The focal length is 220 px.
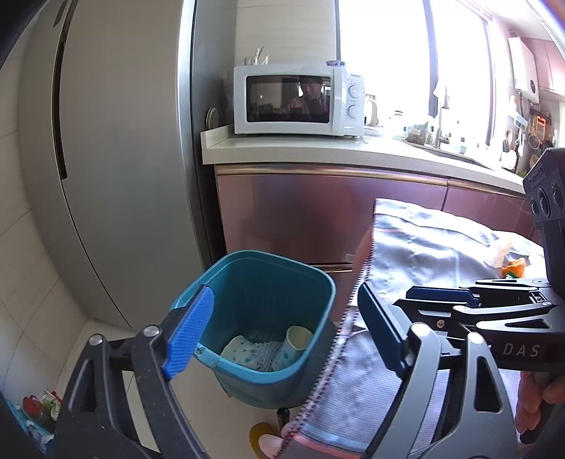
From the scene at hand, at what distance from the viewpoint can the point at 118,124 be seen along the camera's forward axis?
1.186 feet

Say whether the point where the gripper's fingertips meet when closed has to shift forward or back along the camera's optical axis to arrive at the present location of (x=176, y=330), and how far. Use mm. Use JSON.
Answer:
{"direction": "back", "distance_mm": 59}

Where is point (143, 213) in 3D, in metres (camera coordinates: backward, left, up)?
(-0.481, 0.366, 0.038)

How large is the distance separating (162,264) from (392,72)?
146.5cm

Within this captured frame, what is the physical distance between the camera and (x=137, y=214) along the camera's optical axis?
1.579 feet

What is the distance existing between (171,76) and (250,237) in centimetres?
48.0

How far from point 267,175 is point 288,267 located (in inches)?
11.19

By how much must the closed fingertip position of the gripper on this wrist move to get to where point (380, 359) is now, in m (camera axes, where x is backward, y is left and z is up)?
(-0.011, -0.079, -0.072)

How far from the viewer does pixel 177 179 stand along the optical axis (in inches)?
17.52

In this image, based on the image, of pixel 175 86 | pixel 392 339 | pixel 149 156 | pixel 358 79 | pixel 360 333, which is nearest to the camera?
pixel 392 339

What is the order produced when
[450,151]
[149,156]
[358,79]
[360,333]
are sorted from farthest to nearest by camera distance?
1. [450,151]
2. [358,79]
3. [149,156]
4. [360,333]

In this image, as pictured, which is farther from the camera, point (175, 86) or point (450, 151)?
point (450, 151)

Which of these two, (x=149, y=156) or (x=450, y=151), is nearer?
(x=149, y=156)

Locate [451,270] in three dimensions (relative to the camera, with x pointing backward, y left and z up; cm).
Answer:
(-22.5, -22.3, -5.7)

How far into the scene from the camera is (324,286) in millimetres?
307

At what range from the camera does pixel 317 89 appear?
0.590m

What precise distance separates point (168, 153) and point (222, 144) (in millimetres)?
178

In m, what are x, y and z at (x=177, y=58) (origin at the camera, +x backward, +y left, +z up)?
(-0.312, 0.225, 0.357)

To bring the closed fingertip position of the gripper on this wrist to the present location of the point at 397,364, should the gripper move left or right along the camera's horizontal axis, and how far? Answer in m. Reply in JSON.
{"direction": "right", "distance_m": 0.042}

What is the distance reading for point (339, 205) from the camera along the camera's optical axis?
0.584m

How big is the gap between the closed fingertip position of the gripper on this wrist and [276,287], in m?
0.237

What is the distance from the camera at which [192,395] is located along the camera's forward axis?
0.599 meters

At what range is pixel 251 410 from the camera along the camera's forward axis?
0.574 meters

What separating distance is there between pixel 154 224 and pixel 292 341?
441 mm

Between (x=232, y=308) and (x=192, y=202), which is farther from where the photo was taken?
(x=192, y=202)

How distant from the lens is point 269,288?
364mm

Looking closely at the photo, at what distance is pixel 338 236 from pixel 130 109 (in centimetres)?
65.7
